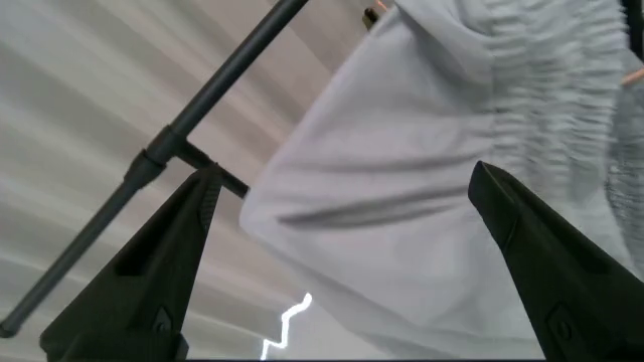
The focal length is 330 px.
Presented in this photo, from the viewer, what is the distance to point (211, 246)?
1290mm

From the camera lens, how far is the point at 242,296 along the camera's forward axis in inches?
60.10

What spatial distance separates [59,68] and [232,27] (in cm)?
47.5

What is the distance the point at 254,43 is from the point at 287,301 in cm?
147.4

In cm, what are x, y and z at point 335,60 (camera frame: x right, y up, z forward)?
(5.3, 43.1, 116.3)

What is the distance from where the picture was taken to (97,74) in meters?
0.895

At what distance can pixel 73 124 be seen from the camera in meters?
0.917

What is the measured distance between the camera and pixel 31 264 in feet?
3.351

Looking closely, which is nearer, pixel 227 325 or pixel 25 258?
pixel 25 258

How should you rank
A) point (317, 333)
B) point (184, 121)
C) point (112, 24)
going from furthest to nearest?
point (317, 333) → point (112, 24) → point (184, 121)

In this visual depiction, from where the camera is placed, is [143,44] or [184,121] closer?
[184,121]

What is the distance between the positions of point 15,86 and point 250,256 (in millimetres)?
936

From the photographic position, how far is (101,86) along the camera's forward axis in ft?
2.997

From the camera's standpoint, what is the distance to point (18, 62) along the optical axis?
817 millimetres

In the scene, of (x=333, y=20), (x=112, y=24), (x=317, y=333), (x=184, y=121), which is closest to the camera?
(x=184, y=121)

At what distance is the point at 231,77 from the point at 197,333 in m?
1.343

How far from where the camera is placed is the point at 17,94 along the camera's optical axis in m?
0.837

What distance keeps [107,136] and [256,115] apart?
0.463 m

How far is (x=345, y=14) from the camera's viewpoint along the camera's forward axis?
3.584 ft

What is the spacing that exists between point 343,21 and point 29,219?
1.168m

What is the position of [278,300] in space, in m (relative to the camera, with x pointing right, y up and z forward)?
(-0.214, -0.598, 1.647)

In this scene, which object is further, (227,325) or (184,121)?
(227,325)

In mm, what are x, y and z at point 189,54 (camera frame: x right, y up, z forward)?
(-389, 378, 966)
